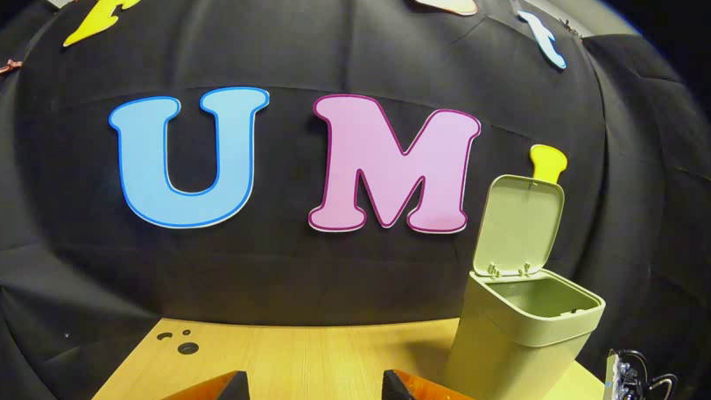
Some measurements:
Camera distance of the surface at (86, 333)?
about 0.416 m

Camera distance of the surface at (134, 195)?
about 0.432 m

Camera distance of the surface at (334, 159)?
about 0.520 m

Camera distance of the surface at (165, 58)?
about 0.410 m

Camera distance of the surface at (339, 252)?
about 0.560 m

